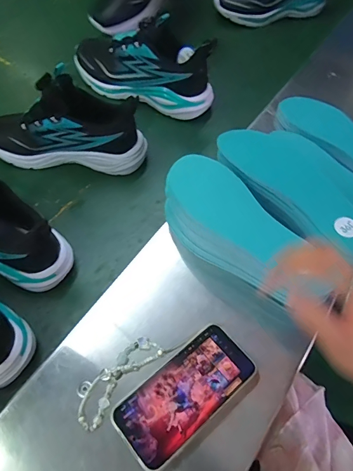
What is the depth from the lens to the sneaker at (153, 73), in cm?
64.2
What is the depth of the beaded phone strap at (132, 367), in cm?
41.5
